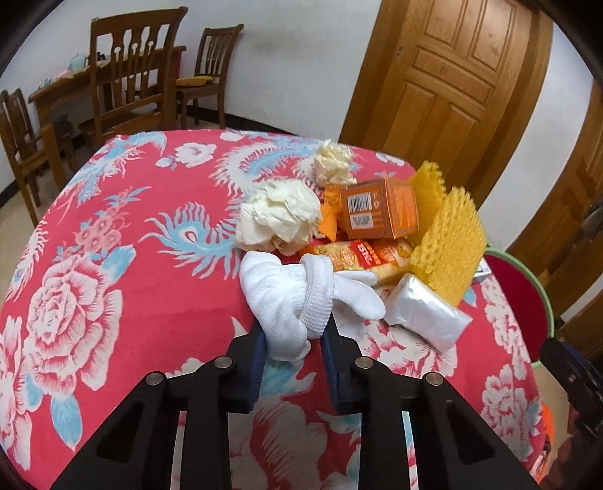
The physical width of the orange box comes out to 4.4 cm.
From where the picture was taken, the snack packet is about 16.7 cm away.
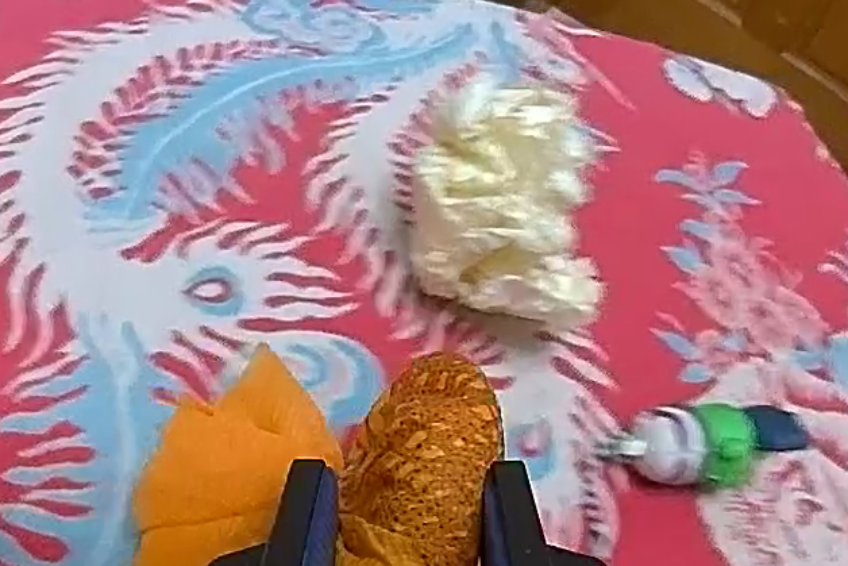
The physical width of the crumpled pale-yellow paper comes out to 4.0 cm.
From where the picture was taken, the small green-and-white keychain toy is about 18.6 cm away.
